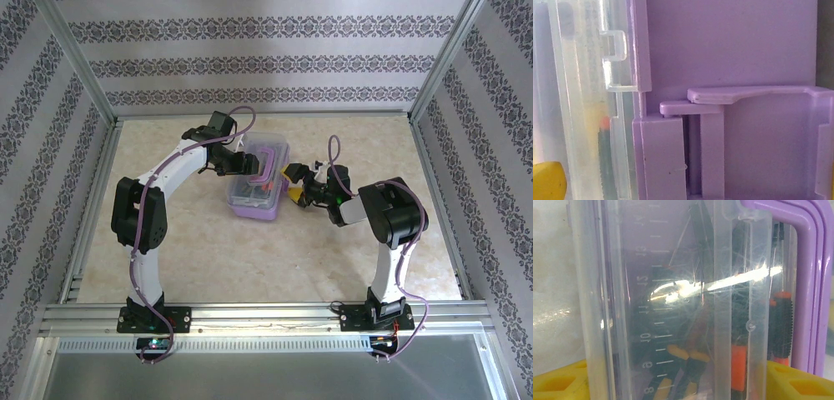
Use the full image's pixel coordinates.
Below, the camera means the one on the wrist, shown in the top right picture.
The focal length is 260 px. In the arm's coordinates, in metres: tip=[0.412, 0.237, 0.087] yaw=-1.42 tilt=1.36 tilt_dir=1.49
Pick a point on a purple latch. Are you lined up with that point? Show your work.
Purple latch: pixel (758, 154)
Where the gripper would land if lowered straight down: (694, 174)
Gap right in the image ≈ 0.007 m
Gap up in the image ≈ 0.009 m
Image right, in the arm's axes = (cos(yaw), sin(yaw)) = (cos(-1.42), sin(-1.42)) = (0.150, -0.989)
Image up, in the arm's axes = (-sin(yaw), cos(yaw)) = (0.989, 0.150)
Move = gap right · image right + gap up · image up = 0.007 · (0.150, -0.989) + 0.009 · (0.989, 0.150) = (0.010, -0.006) m
Target = tip + move = (0.412, 0.237) + (0.010, -0.006) = (0.422, 0.231) m
Distance to move = √(0.010² + (-0.006)²) = 0.012 m
Lined up (within 0.02 m)? 0.012 < 0.02, so yes
